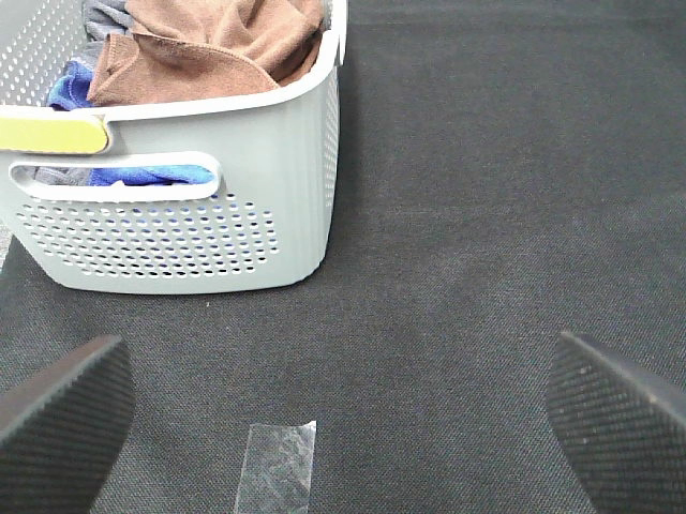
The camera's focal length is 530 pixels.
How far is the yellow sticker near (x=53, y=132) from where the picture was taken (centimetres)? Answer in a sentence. In camera coordinates, the yellow sticker near (x=53, y=132) has a depth of 27.3 centimetres.
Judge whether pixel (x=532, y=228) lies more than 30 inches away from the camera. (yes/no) no
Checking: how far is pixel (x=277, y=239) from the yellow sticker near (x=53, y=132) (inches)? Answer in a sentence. Measured in 3D, the distance from pixel (x=277, y=239) to the yellow sticker near (x=53, y=132) is 6.0 inches.
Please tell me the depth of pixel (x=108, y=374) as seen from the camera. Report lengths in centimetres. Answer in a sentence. Relative to the camera, pixel (x=108, y=374) sits at a depth of 10.8 centimetres.
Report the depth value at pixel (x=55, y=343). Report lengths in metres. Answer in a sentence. The range from the camera to pixel (x=55, y=343) is 0.396 metres.
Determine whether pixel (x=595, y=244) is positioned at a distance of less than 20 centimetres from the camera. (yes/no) no
